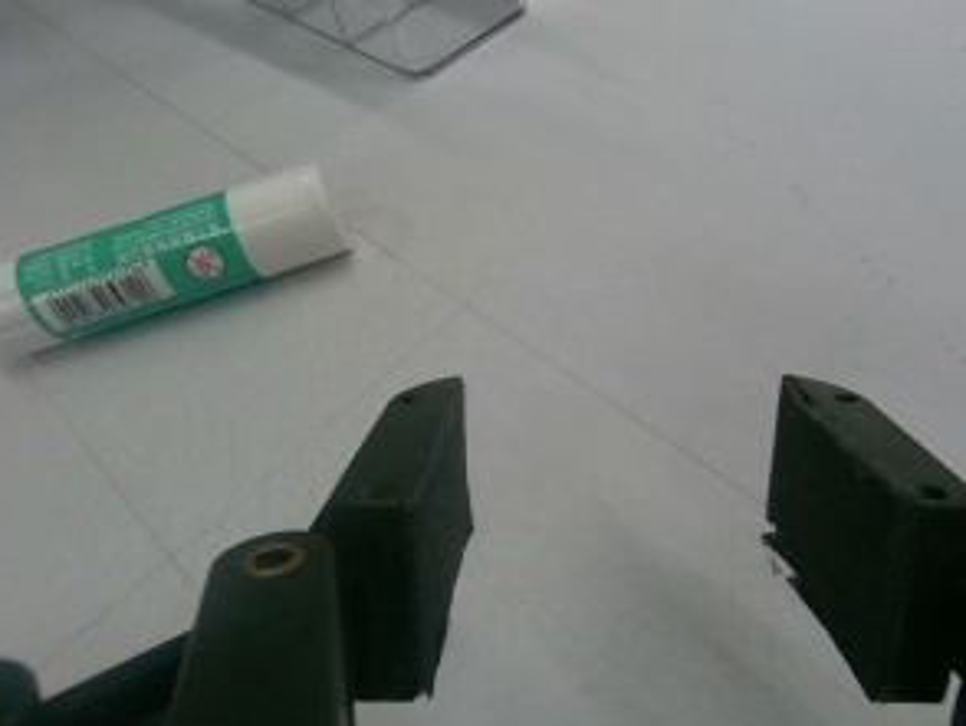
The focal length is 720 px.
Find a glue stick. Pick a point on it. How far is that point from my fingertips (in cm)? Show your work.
Where the fingertips would meet: at (613, 434), depth ≈ 11.2 cm
Glue stick: at (202, 248), depth ≈ 18.6 cm
Ahead = object depth − fingertip depth = 18.6 − 11.2 = 7.4 cm
Right of the fingertips ≈ -10.2 cm
Down from the fingertips ≈ -4.4 cm
Straight-line distance = √(ahead² + right² + down²) = √(7.4² + (-10.2)² + (-4.4)²) = 13.3 cm
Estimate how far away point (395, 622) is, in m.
0.074
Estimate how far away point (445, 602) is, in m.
0.086
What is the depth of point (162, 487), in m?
0.170
